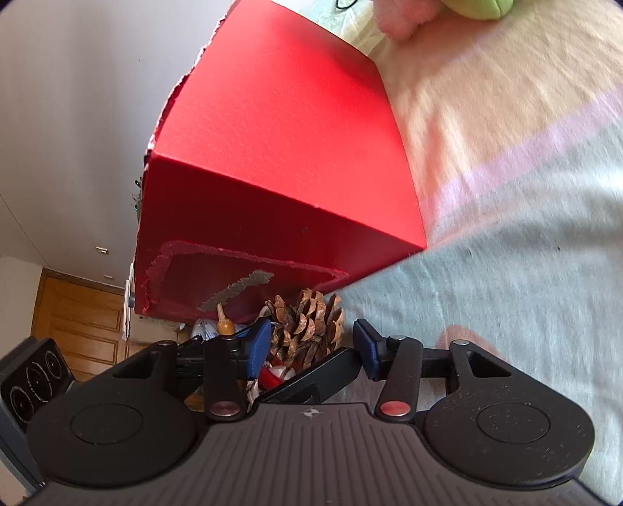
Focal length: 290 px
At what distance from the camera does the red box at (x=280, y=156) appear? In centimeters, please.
The camera is 10.2 centimeters from the red box at (x=280, y=156).
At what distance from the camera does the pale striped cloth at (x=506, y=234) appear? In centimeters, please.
10.2 centimeters, roughly.
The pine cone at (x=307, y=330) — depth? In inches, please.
Estimated at 5.8 inches.
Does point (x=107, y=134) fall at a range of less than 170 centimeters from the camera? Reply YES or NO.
YES.
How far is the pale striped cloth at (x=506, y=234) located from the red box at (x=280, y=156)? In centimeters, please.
It comes to 9.7 centimeters.
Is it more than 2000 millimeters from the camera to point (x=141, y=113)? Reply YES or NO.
NO.
